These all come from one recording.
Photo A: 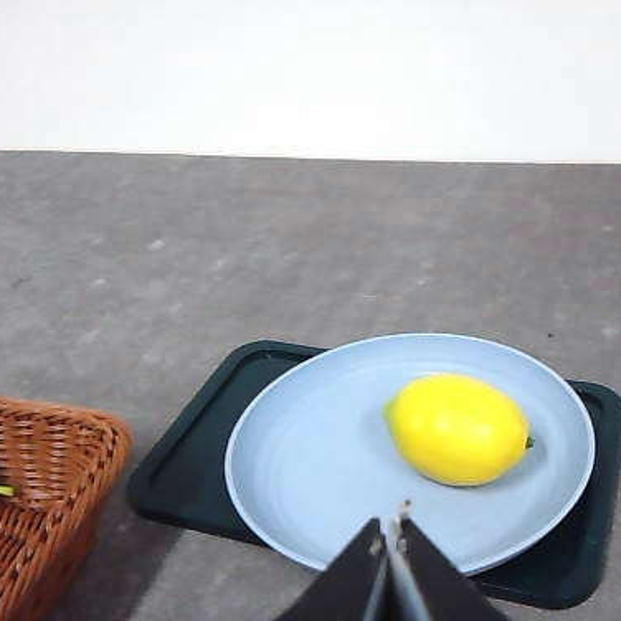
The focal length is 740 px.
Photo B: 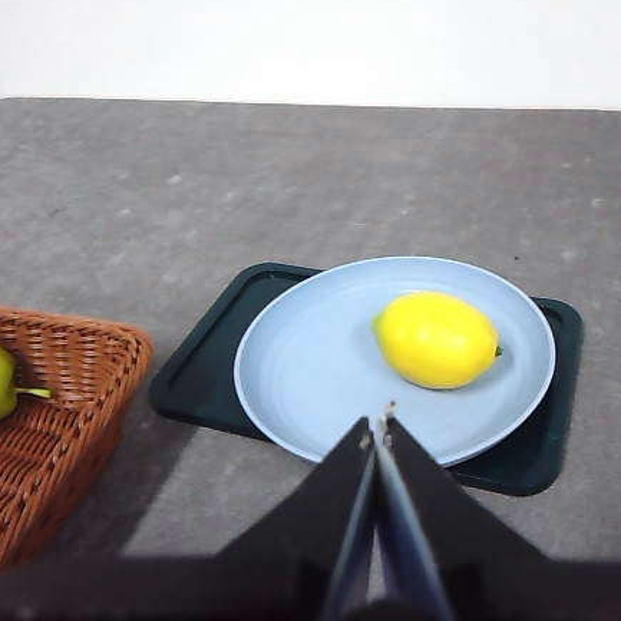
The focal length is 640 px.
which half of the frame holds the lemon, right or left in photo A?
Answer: Right
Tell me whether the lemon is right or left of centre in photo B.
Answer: Right
